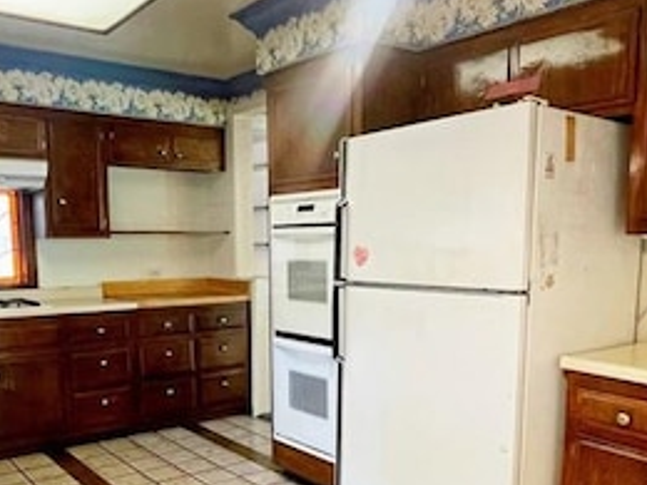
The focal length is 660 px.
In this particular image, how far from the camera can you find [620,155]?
2.53 meters

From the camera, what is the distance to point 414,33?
10.5ft

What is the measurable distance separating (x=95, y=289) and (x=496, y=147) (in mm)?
3300

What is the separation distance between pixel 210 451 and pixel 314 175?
1.86 meters

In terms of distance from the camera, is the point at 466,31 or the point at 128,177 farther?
the point at 128,177

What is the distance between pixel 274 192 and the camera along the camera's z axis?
3447mm

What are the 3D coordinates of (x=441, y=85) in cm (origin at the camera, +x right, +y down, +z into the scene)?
(51, -67, 313)

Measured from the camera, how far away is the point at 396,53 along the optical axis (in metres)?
3.14

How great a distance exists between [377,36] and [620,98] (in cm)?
110

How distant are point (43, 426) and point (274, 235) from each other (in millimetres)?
1922

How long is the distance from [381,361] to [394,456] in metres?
0.38

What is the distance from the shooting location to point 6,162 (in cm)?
398

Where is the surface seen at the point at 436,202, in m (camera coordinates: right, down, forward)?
(0.39, -0.12, 2.44)

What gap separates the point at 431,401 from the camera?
7.99 feet

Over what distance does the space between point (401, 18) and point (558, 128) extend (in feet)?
3.87

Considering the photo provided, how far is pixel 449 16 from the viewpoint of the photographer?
3.07 m

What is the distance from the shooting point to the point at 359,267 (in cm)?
275

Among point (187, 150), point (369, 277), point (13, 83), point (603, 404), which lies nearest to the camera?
point (603, 404)

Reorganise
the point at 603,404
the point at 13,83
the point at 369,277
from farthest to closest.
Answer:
the point at 13,83
the point at 369,277
the point at 603,404

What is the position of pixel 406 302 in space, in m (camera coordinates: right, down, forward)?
(0.31, 0.25, 2.54)

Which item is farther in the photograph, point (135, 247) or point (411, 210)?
point (135, 247)

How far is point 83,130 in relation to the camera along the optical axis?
14.2 ft

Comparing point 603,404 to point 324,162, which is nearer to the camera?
point 603,404
